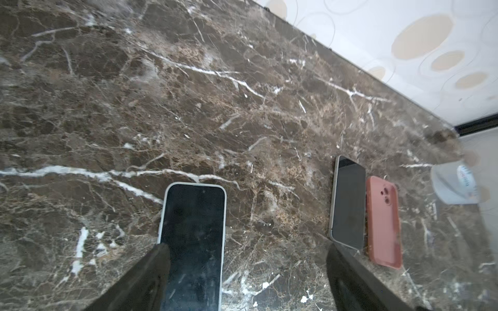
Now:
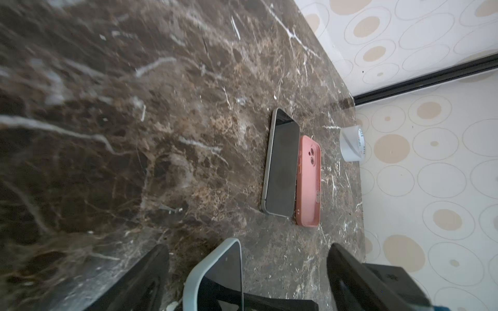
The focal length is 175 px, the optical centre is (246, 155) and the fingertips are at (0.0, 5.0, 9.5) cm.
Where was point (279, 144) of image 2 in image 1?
[344, 184]
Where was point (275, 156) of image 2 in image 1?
[340, 194]
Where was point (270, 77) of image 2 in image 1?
[332, 132]
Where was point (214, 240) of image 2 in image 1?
[291, 250]
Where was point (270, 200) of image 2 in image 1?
[336, 230]
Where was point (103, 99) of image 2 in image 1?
[236, 164]
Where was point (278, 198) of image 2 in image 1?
[346, 231]
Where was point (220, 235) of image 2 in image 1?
[295, 248]
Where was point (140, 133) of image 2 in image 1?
[250, 179]
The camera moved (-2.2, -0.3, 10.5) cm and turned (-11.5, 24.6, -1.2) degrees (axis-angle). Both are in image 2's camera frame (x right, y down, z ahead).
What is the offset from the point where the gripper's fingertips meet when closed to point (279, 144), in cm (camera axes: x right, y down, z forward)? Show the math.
In image 1: (344, 184)
Lens distortion: small
With the camera's turn undone = (344, 184) rotated by (11.5, -24.6, 1.2) degrees = (259, 148)
Parallax in x = 259 - 279 = -20 px
Pixels from centre = 259 - 246 = 13 px
Depth = (focal length * move right - pixels from centre * move ahead) / parallax = (175 * (-2.2) - 13 * 10.5) / (-20) = (-385 - 136.5) / (-20) = -521.5 / (-20) = 26.1 cm
Right of the camera = (x - centre x) * depth / focal length = (279 - 246) * 26.1 / 175 = 4.9 cm
Down from the camera = (y - centre y) * depth / focal length = (144 - 155) * 26.1 / 175 = -1.6 cm
Offset = (right, down, depth) - fingertips = (4.9, -1.6, 26.1) - (0.0, 5.0, 9.5) = (4.9, -6.6, 16.6) cm
Between the fingers? no
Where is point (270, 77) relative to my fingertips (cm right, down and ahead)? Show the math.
In image 1: (332, 132)
Lens distortion: small, but non-square pixels can throw off triangulation
Depth by eye ≈ 27.5 cm
Right of the camera ≈ 3.8 cm
Down from the camera ≈ -11.5 cm
Offset = (right, down, depth) - fingertips = (3.8, -11.5, 27.5) - (0.0, 5.0, 9.5) = (3.8, -16.5, 18.0) cm
Between the fingers? no
